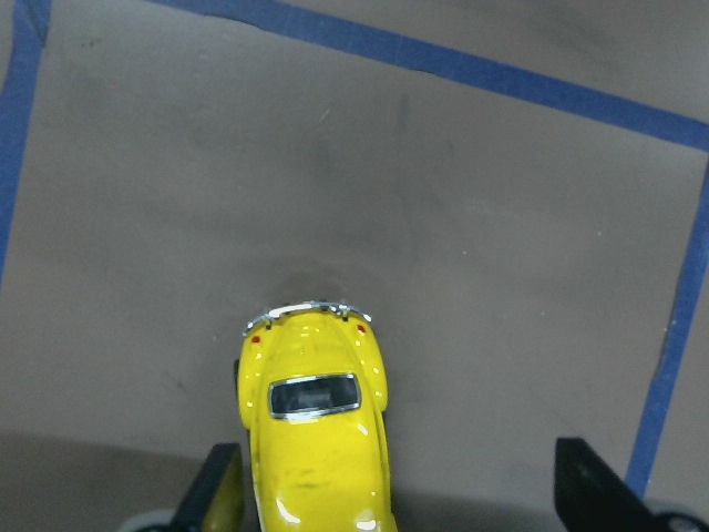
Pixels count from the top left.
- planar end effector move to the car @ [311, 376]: 2.5 cm to the left / 2.7 cm up
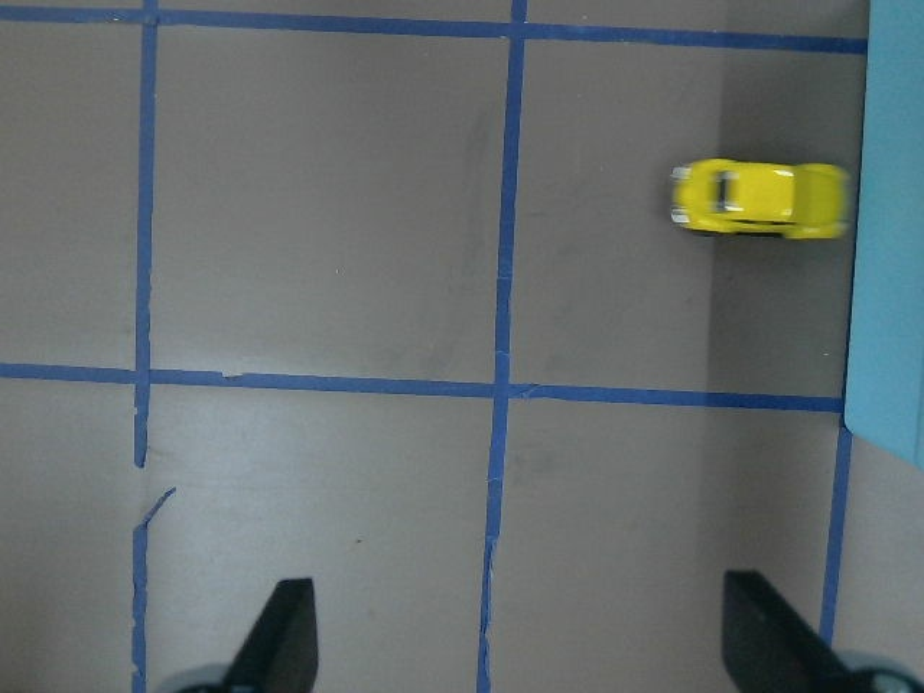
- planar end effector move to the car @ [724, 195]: 15.0 cm to the right / 12.3 cm up
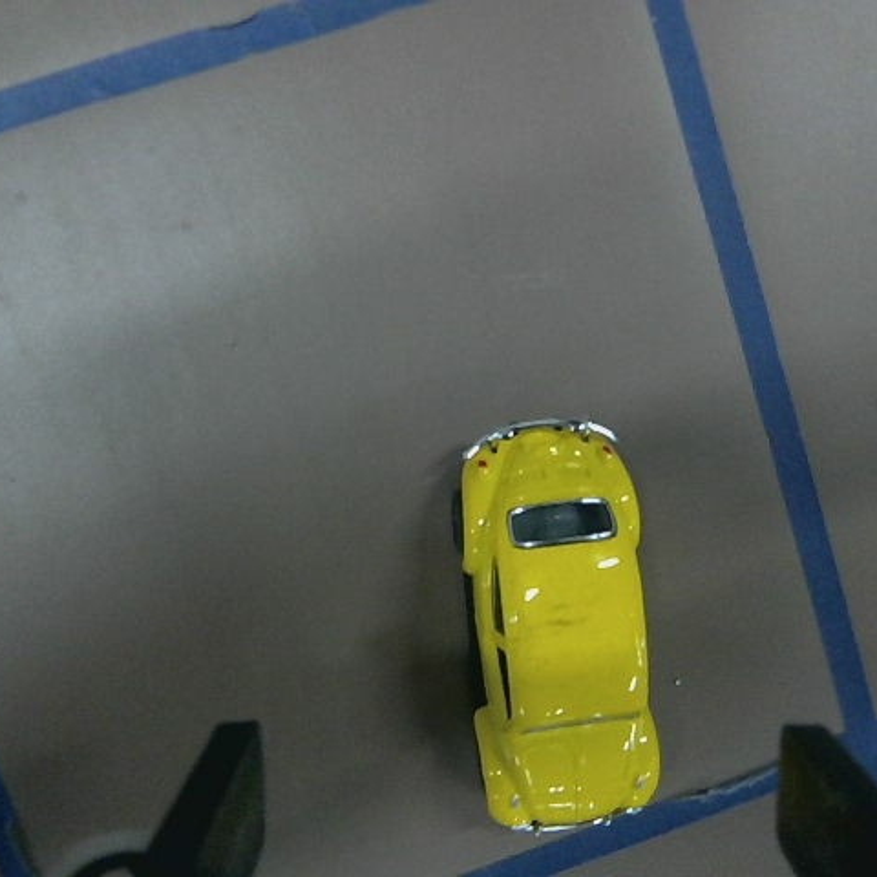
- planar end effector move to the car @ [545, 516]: 1.1 cm to the right / 3.4 cm up
